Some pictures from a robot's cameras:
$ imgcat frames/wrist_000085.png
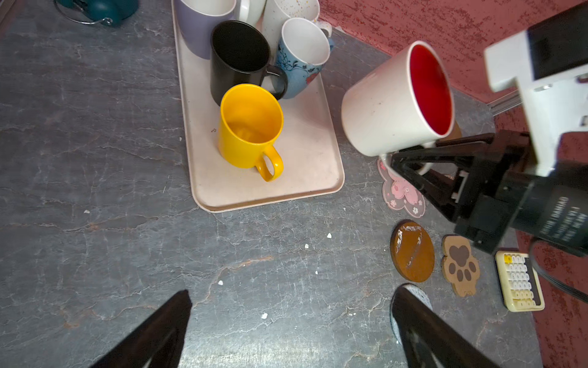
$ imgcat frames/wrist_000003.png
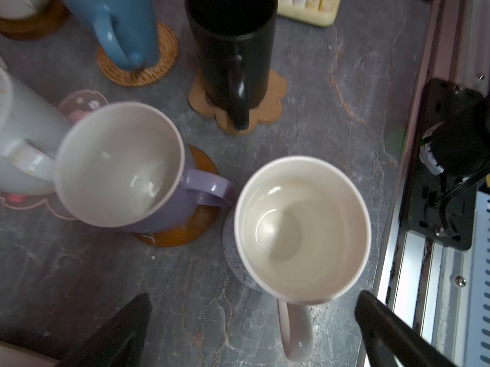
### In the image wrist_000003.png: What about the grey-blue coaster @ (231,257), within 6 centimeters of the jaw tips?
No.

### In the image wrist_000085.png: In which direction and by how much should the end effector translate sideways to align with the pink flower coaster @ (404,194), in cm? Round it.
Right by 25 centimeters.

